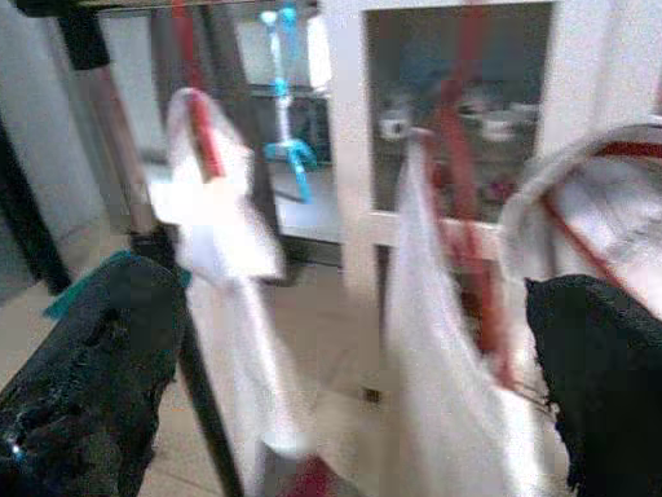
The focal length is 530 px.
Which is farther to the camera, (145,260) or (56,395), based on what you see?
(145,260)

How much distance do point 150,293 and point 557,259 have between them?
29.6 cm

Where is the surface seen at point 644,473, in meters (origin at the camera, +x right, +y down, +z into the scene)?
(0.042, 0.030, 0.072)

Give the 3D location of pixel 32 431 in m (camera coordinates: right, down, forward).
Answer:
(-0.034, 0.021, 0.059)

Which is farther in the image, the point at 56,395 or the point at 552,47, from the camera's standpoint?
the point at 552,47

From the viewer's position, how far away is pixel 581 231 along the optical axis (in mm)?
322

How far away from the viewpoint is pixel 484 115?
2.651ft

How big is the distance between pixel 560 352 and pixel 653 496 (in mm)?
26

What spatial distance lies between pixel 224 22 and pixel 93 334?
3.873 ft

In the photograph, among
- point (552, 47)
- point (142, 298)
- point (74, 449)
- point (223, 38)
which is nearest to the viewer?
point (74, 449)

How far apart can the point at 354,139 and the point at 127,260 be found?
0.78 metres

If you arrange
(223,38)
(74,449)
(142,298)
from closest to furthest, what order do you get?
(74,449) < (142,298) < (223,38)

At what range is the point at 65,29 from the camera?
316 millimetres

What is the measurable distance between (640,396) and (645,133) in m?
0.27

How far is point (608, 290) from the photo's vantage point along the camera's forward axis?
3.43 inches

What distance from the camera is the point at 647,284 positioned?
0.30 m

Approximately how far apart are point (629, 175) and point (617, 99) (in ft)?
1.41

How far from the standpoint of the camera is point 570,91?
67.9 centimetres

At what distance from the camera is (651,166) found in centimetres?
30.4

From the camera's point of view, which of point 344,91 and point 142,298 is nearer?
point 142,298

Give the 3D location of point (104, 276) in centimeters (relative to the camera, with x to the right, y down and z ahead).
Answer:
(-3.7, 0.4, 8.4)

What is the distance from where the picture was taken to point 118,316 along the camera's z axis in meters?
0.08

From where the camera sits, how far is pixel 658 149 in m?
0.29
